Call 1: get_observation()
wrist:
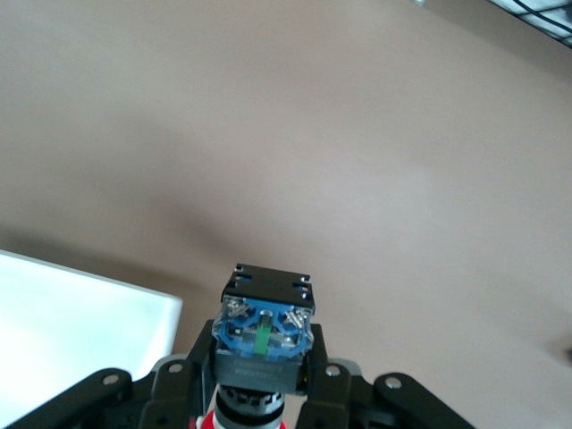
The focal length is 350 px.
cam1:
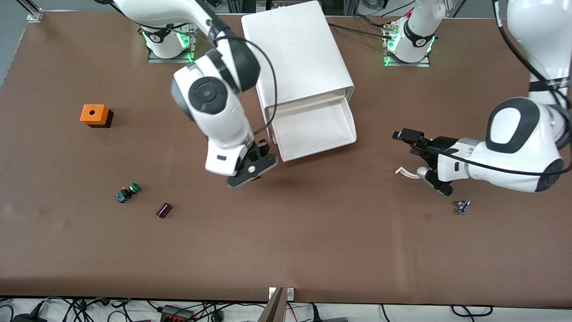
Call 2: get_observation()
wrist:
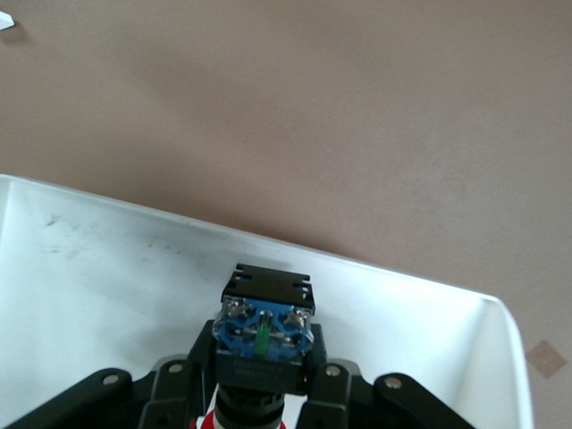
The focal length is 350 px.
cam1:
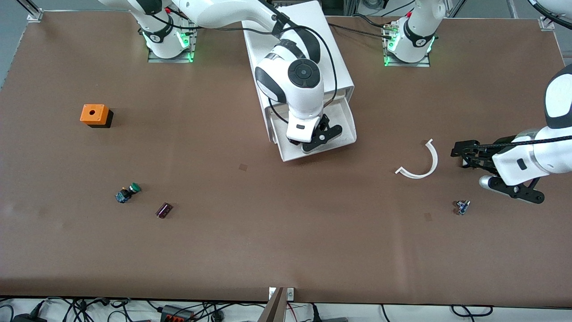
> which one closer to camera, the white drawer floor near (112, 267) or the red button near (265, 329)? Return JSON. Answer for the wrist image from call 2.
{"value": "red button"}
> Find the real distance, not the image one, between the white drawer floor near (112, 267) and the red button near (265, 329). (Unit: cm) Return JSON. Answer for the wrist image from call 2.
{"value_cm": 10.7}
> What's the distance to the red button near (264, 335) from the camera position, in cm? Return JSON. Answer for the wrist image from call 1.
{"value_cm": 12.6}
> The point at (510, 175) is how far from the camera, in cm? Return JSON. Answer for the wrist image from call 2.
{"value_cm": 29.7}
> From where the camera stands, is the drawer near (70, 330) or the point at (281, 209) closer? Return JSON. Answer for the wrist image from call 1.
{"value": "drawer near (70, 330)"}
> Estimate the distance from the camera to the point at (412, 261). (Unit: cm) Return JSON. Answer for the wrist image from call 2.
{"value_cm": 30.9}
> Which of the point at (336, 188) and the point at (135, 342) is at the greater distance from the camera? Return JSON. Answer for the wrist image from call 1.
{"value": "point at (336, 188)"}
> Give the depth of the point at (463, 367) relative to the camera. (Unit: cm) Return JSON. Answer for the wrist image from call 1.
{"value_cm": 40.7}
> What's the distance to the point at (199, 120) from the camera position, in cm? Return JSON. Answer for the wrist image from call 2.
{"value_cm": 31.4}
